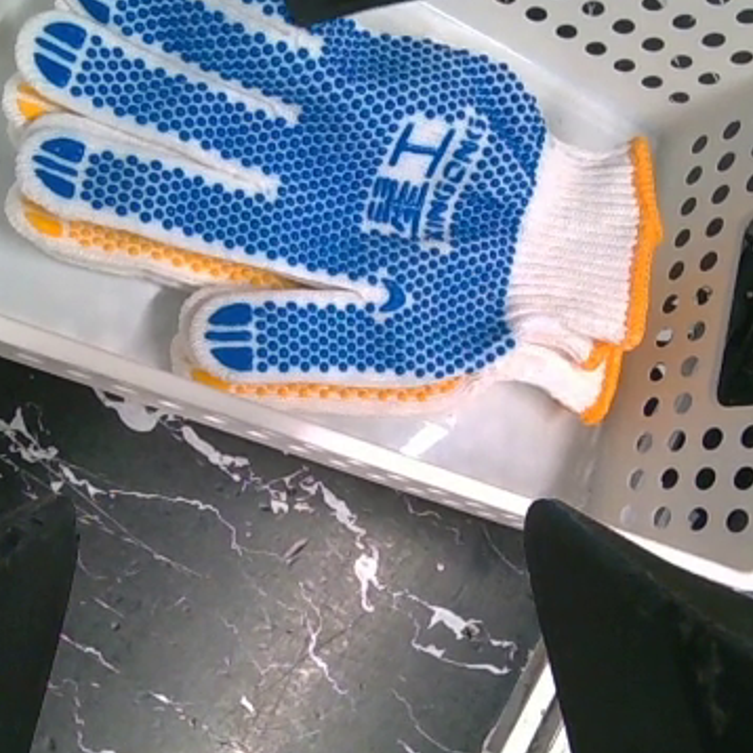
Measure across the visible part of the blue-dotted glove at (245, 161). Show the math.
Physical size ≈ 22.2 cm
Endpoints: (19, 41), (602, 351)
Size in pixels = √((602 - 19)² + (351 - 41)²) = 660 px
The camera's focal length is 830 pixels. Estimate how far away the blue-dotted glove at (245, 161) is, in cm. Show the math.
Depth = focal length × physical size / size in pixels = 830 × 22.2 / 660 = 27.9 cm
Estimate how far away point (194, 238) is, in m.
0.26
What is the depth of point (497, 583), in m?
0.32
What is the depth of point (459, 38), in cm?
33.1
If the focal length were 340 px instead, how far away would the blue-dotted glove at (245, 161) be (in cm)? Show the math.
Depth = focal length × physical size / size in pixels = 340 × 22.2 / 660 = 11.4 cm
